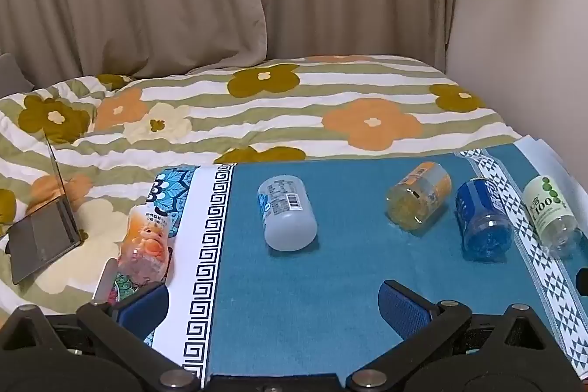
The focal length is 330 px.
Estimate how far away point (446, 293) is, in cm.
31.6
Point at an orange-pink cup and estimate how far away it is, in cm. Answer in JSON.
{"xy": [145, 245], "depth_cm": 33.4}
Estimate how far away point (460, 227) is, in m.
0.376
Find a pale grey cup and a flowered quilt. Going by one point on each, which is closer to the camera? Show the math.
Pale grey cup: pixel (286, 213), depth ≈ 34.6 cm
Flowered quilt: pixel (236, 112), depth ≈ 101.0 cm
Comparison: 34.6 < 101.0
Closer: pale grey cup
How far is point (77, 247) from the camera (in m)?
0.656
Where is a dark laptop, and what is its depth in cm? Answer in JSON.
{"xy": [45, 239], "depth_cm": 67.6}
